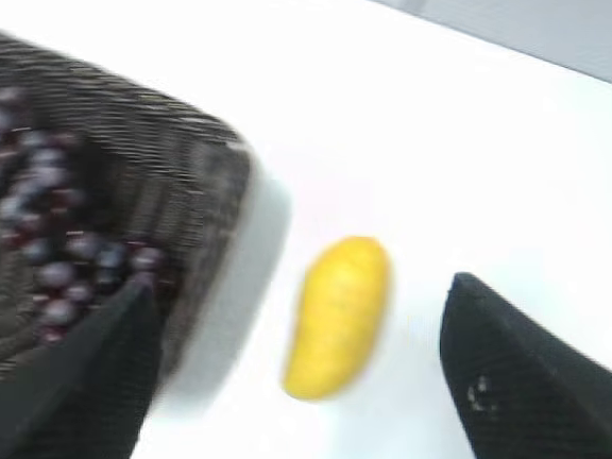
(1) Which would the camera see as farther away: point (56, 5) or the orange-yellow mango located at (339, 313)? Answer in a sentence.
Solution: Point (56, 5) is further away.
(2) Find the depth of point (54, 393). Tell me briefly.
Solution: Somewhere near 77mm.
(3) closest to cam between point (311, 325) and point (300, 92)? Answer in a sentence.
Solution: It's point (311, 325).
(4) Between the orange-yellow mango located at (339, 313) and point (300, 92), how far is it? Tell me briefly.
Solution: Somewhere around 176mm.
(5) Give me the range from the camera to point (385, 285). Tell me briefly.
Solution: 364mm or so.
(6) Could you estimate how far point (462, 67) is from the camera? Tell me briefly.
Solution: About 403mm from the camera.
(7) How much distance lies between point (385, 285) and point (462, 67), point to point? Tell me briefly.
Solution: Roughly 182mm.
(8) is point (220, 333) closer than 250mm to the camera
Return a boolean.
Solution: False
